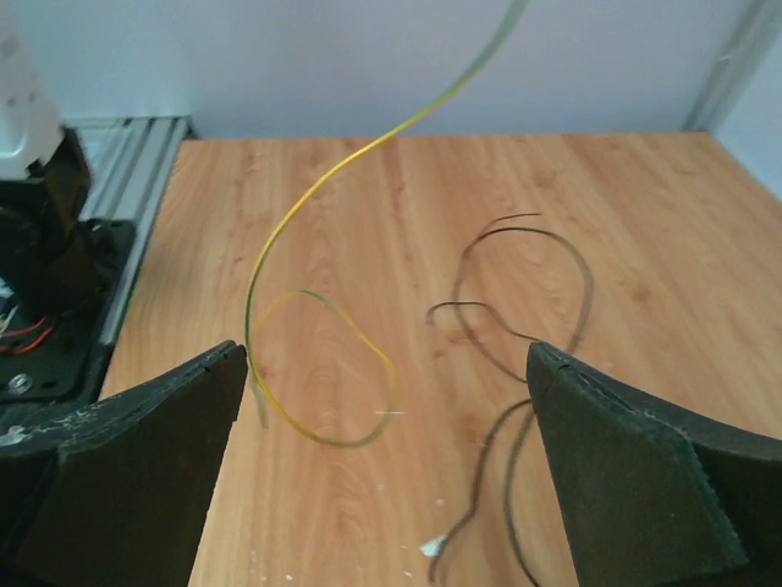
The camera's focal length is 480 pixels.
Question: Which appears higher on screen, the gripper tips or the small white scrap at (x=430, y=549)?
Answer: The gripper tips are higher in the picture.

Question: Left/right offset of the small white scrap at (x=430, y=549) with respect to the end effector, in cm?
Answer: In the left-right direction, the small white scrap at (x=430, y=549) is displaced from the claw by 3.3 cm to the right.

